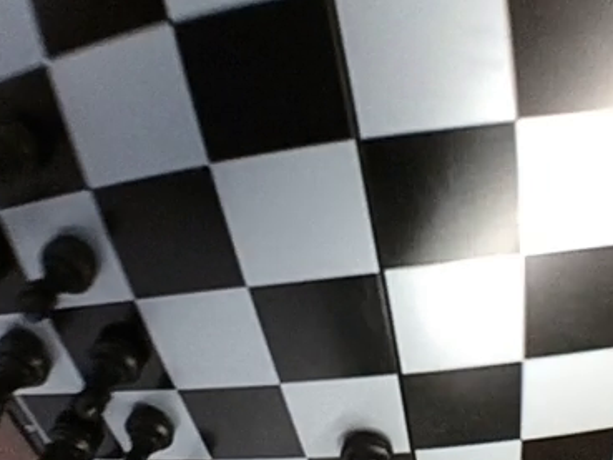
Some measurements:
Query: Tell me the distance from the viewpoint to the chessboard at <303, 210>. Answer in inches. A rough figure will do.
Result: approximately 5 in
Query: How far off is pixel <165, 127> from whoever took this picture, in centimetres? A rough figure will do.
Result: approximately 12 cm
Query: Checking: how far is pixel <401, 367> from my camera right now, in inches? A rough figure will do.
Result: approximately 5 in
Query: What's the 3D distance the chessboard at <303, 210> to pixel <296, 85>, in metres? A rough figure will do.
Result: approximately 0.03 m
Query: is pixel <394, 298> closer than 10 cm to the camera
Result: no
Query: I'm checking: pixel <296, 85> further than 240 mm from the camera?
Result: no
